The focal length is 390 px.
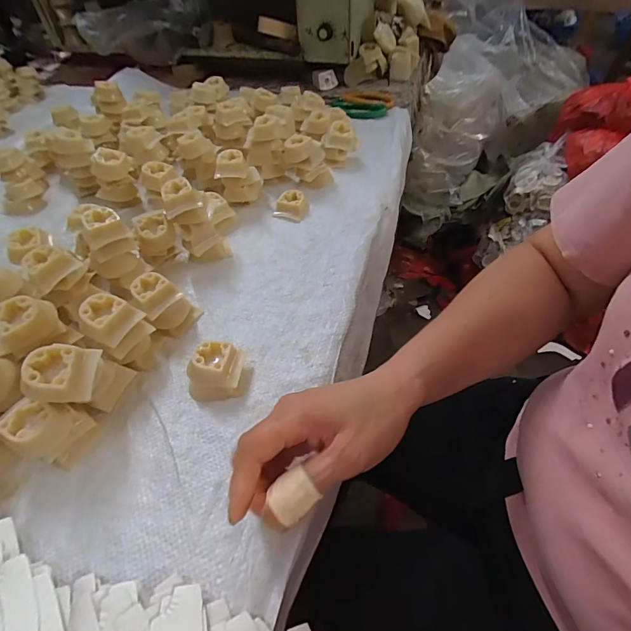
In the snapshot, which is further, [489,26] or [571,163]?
[489,26]

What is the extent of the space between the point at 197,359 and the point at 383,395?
156mm

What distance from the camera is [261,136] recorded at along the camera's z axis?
494mm

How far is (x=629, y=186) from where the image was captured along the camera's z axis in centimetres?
24.2

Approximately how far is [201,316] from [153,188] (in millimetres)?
181

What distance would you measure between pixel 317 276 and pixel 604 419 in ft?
0.882

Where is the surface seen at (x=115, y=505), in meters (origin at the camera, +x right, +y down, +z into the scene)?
(-0.140, 0.133, 0.271)

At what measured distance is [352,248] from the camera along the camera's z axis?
441mm

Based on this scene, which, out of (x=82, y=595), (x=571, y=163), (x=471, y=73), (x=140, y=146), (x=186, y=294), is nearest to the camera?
(x=82, y=595)

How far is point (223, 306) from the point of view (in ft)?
1.287

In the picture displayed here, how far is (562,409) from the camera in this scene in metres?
0.274

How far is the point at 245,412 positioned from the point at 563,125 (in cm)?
133.1

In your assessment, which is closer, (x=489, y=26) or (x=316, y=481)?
(x=316, y=481)

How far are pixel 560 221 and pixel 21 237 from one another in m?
0.481

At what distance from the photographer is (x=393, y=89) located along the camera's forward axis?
75.1 centimetres

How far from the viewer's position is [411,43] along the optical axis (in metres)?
0.805

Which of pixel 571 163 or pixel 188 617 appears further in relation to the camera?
pixel 571 163

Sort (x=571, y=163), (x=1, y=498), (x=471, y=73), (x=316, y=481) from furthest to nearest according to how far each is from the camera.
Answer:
(x=471, y=73) > (x=571, y=163) > (x=1, y=498) > (x=316, y=481)

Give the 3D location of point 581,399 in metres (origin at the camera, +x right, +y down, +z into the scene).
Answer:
(0.178, 0.056, 0.258)

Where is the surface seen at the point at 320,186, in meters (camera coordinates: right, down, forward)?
(0.006, -0.173, 0.520)

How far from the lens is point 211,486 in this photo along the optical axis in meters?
0.273

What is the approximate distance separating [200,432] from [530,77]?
1.536 metres

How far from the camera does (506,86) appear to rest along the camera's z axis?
1.225 metres
